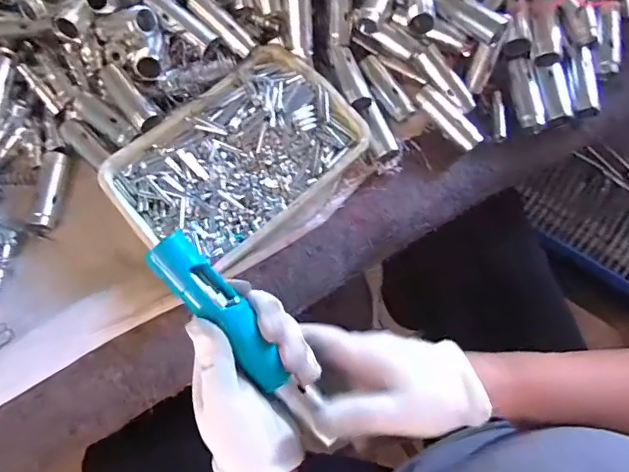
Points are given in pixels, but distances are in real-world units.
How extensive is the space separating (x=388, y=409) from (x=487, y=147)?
0.853 feet

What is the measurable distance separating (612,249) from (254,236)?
620mm

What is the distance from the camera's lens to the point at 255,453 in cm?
29.3

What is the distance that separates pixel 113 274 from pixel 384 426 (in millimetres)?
239

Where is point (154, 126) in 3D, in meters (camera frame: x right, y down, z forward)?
(-0.138, -0.094, 0.390)

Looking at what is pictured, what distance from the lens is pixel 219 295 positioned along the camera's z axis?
30.0 centimetres

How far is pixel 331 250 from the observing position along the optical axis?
1.345 feet

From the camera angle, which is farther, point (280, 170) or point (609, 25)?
point (609, 25)

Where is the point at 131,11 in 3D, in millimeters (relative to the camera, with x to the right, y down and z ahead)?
(-152, -187, 369)

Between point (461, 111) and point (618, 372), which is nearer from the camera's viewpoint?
point (618, 372)

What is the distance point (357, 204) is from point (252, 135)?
11.1 centimetres

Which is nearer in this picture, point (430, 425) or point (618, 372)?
point (430, 425)

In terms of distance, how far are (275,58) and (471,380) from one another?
0.31 m

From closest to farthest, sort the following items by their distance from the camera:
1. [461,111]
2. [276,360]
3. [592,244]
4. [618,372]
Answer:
[276,360], [618,372], [461,111], [592,244]

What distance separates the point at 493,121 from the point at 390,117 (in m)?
0.10

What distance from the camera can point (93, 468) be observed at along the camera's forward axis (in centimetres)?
48.9

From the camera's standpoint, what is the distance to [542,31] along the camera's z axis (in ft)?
1.44

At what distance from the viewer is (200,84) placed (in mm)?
402

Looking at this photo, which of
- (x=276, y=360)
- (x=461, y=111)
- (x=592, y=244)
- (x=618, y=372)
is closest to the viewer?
(x=276, y=360)

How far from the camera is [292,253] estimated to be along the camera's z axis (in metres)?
0.41

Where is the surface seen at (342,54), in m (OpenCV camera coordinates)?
(0.025, -0.166, 0.426)

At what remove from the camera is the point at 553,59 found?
44.5 cm

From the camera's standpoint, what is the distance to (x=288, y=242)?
0.40m
